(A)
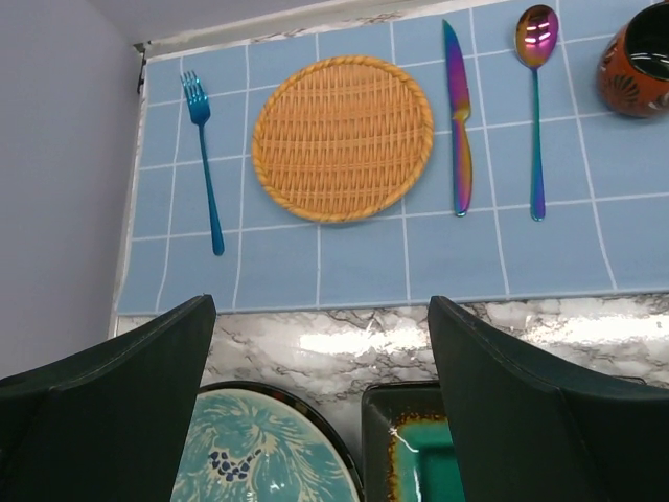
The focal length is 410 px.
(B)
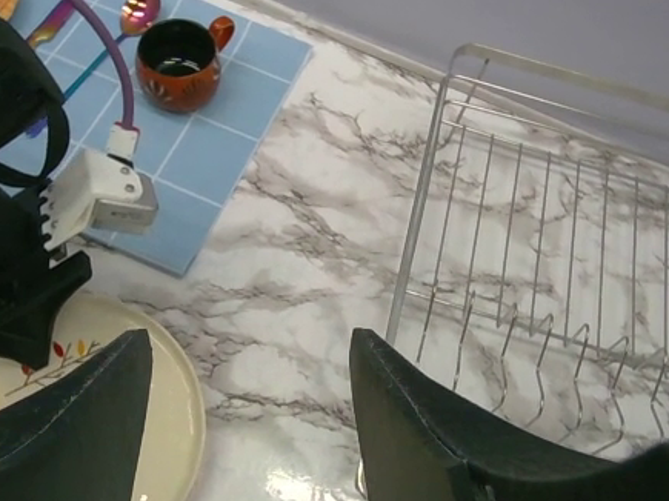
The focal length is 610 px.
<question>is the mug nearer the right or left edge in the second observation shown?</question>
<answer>Left</answer>
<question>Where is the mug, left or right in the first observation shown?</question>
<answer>Right</answer>
